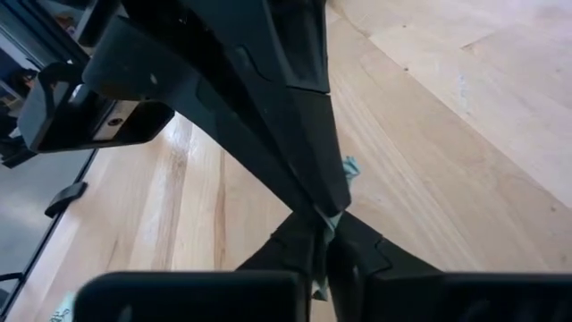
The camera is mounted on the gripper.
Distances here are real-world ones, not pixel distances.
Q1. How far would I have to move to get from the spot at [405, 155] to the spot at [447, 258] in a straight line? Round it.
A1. around 7 centimetres

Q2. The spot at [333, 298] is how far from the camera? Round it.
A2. around 9 centimetres

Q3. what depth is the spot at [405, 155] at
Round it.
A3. around 19 centimetres

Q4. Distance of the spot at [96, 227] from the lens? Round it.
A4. around 30 centimetres

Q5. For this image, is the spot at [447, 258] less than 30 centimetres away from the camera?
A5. yes

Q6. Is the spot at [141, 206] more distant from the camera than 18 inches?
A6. no

